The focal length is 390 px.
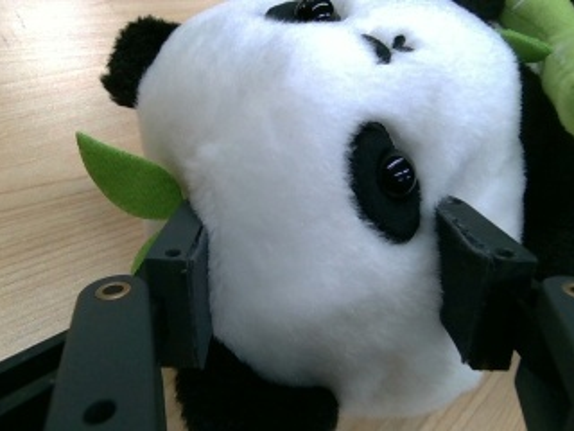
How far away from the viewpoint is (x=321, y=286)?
0.09 meters

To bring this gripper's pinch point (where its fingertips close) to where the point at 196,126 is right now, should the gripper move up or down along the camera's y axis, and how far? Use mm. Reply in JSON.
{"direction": "up", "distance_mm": 25}

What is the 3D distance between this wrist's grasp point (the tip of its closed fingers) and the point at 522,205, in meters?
0.06

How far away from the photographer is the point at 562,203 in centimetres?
11.5

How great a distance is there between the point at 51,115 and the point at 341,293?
6.02 inches

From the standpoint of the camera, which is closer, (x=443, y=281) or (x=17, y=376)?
(x=17, y=376)

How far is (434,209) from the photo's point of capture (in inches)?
3.43

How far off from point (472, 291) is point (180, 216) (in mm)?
62

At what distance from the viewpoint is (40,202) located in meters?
0.14

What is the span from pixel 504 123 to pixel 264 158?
61 mm

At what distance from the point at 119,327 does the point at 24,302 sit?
0.09 m

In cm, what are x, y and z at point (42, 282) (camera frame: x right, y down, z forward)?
(-8.3, 2.3, 12.9)

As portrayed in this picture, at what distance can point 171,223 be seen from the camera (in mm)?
85

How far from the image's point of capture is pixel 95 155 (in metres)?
0.10

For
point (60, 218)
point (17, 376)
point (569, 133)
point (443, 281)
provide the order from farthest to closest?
point (60, 218), point (569, 133), point (443, 281), point (17, 376)

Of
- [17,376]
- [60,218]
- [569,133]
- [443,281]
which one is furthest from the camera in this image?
[60,218]

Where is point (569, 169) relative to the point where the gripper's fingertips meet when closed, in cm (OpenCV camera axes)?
(7.4, -1.5, 0.1)

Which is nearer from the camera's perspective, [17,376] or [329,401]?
[17,376]

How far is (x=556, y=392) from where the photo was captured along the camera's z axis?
63 millimetres

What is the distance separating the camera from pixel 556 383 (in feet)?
0.21

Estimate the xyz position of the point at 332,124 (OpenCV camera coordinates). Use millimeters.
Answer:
(10, -20, 87)

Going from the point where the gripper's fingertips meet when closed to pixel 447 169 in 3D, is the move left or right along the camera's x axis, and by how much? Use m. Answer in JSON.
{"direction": "right", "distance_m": 0.031}

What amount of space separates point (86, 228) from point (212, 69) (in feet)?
0.28

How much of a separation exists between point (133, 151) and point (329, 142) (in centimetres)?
11.7

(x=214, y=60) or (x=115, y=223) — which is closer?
(x=214, y=60)

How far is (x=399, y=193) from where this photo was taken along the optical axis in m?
0.09

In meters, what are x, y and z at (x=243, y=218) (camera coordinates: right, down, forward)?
(-0.009, 0.001, 0.081)
